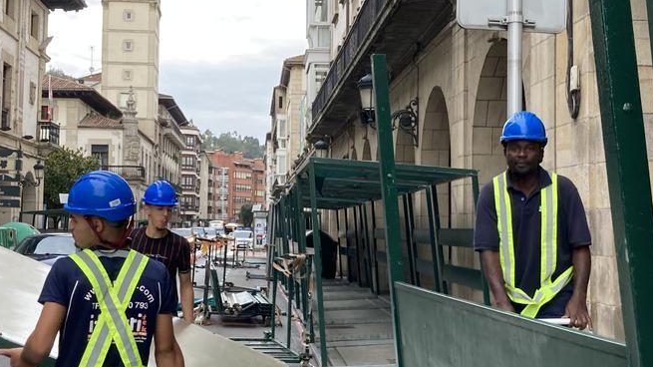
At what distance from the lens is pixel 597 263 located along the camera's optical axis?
829 cm

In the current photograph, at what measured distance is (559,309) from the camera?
4531mm

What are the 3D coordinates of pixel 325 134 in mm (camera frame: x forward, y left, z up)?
(31629, 34, 1821)

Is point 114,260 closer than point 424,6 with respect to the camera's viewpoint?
Yes

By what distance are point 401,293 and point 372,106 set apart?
13.1 meters

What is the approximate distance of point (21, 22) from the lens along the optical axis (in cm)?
3641

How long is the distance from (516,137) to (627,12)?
296 centimetres

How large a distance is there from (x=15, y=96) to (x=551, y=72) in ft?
100

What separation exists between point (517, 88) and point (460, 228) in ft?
21.8

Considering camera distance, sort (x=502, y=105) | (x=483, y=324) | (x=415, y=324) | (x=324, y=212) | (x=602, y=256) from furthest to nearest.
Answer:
1. (x=324, y=212)
2. (x=502, y=105)
3. (x=602, y=256)
4. (x=415, y=324)
5. (x=483, y=324)

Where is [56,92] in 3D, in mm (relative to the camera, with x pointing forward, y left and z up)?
(66408, 20889, 7060)

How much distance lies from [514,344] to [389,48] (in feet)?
49.8

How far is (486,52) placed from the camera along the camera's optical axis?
1216 cm

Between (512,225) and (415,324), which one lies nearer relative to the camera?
(415,324)

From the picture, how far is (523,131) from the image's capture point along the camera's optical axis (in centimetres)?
455

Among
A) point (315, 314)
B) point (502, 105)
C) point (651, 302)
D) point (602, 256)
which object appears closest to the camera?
point (651, 302)

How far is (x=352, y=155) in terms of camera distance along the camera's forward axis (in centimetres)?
2672

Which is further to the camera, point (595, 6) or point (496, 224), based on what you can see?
point (496, 224)

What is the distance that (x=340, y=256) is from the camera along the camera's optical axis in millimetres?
29204

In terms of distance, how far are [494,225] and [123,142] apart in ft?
238

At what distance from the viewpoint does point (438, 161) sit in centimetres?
1661

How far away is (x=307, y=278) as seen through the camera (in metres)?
10.9

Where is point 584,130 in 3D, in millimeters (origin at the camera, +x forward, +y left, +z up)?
(8551, -2577, 533)
